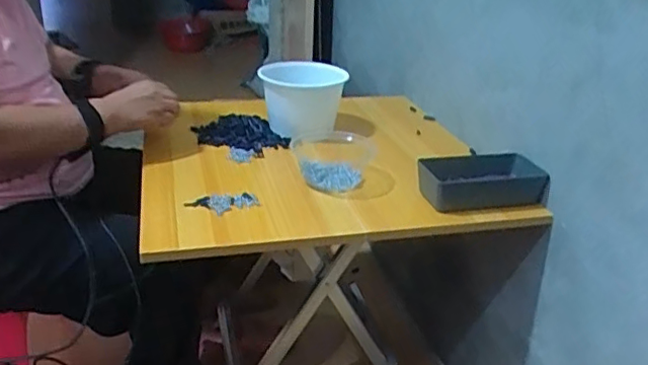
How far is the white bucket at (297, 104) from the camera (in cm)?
113.5
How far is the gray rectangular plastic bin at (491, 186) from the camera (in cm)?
90.8
